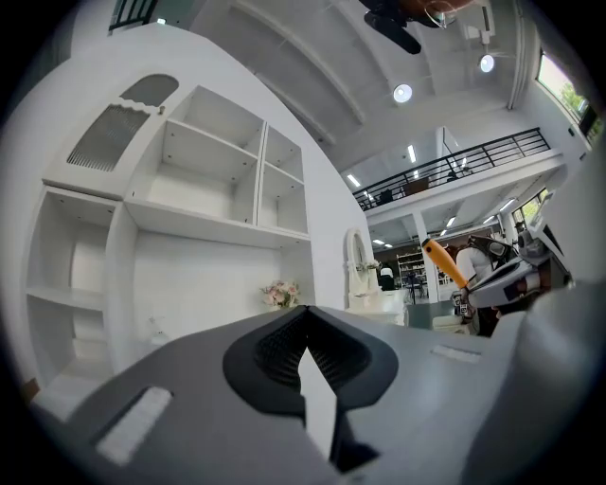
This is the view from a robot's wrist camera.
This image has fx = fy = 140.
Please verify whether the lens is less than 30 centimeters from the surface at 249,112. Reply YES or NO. NO
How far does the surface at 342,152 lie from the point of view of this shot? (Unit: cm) That's 459.9 centimeters.
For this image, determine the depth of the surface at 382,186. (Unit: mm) Looks like 4218 millimeters.
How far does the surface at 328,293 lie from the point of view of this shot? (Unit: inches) I'd say 41.2 inches.
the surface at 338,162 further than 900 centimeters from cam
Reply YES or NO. NO
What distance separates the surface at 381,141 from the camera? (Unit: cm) Close to 393.6 centimeters.
